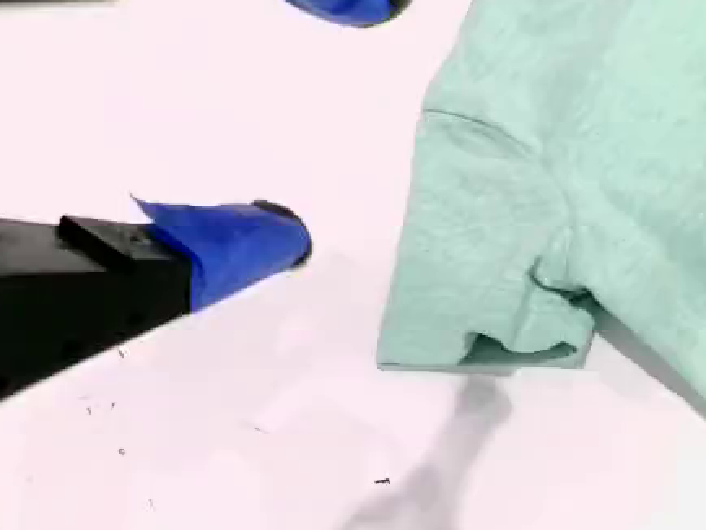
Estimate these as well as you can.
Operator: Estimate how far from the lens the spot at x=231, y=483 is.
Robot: It's 24.9cm away.
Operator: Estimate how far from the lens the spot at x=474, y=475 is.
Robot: It's 19.1cm away.
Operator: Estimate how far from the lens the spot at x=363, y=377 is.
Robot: It's 22.7cm away.
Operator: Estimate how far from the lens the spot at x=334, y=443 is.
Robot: It's 22.6cm away.
